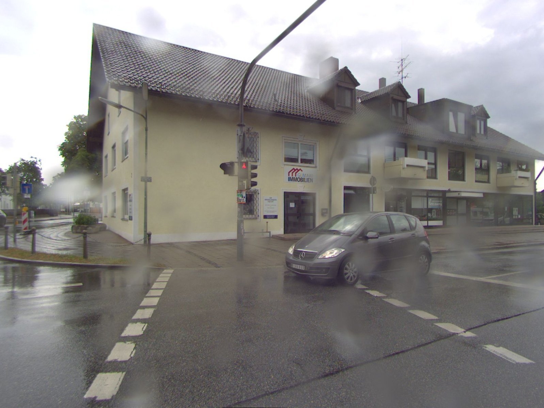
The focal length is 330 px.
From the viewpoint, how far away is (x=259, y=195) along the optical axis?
662 inches

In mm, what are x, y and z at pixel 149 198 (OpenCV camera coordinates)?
(-5189, -237, 13904)

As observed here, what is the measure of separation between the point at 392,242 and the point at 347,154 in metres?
13.1

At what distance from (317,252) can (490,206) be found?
2698 cm

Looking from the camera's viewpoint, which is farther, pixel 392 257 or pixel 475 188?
pixel 475 188

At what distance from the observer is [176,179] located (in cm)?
1452

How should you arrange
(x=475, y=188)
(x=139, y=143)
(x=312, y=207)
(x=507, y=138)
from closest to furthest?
(x=139, y=143), (x=312, y=207), (x=475, y=188), (x=507, y=138)

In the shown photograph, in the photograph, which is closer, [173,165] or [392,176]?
[173,165]

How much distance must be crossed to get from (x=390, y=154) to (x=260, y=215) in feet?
34.9

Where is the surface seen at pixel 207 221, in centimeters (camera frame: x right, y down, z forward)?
(-300, 75, 1528)

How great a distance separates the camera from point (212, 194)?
50.7ft

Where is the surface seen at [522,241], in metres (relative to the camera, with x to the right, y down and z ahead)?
(12.87, 1.85, 18.01)

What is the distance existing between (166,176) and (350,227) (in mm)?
9270

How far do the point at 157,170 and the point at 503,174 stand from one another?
2759cm

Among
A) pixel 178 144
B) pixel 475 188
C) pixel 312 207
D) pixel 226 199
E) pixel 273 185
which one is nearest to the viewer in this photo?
pixel 178 144

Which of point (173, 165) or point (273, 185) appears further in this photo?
point (273, 185)

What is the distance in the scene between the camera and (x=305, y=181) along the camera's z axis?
60.3ft

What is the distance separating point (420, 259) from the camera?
337 inches

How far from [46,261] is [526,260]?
14683 millimetres

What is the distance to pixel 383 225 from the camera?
339 inches

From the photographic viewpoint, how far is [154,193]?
552 inches

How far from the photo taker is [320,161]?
18.9m

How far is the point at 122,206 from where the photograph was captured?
1627 centimetres
